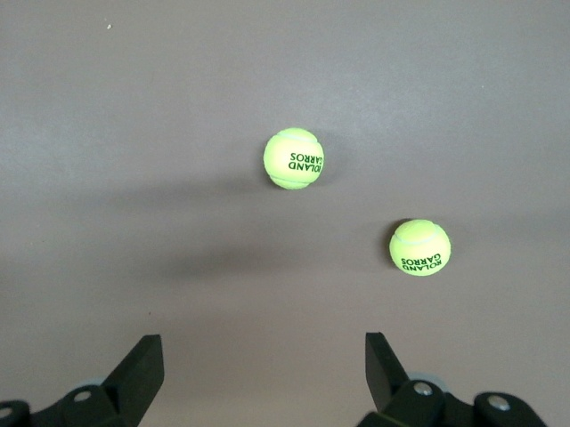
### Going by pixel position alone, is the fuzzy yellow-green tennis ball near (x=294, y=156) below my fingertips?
No.

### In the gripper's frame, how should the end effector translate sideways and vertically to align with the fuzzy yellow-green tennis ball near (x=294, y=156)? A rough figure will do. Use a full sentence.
To center the fuzzy yellow-green tennis ball near (x=294, y=156) on the tool axis, the gripper moves 2 centimeters right and 10 centimeters up.

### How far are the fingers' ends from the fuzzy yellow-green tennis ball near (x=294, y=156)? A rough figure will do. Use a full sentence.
Measured from the fingertips, the fuzzy yellow-green tennis ball near (x=294, y=156) is 23 centimeters away.

